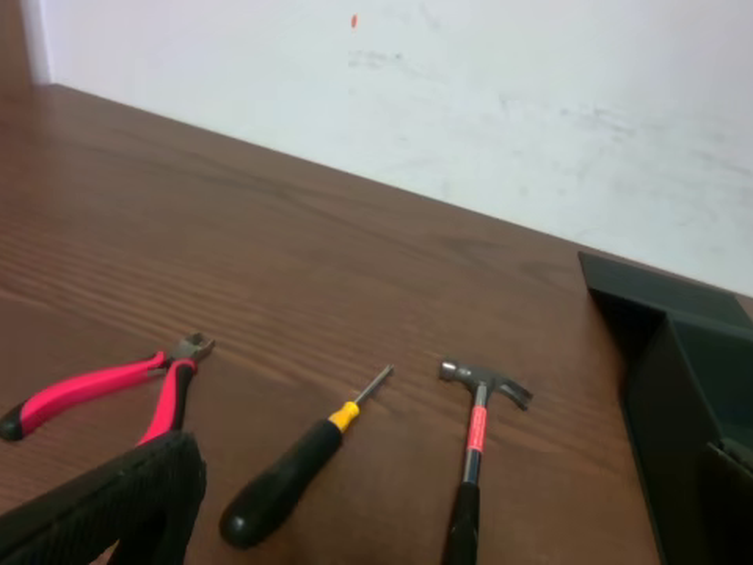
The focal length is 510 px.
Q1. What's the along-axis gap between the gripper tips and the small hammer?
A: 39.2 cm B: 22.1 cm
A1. B

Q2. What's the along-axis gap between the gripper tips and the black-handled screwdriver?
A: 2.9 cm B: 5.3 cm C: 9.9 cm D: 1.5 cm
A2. C

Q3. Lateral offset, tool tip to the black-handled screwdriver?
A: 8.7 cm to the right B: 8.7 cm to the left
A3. B

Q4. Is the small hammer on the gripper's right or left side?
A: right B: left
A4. A

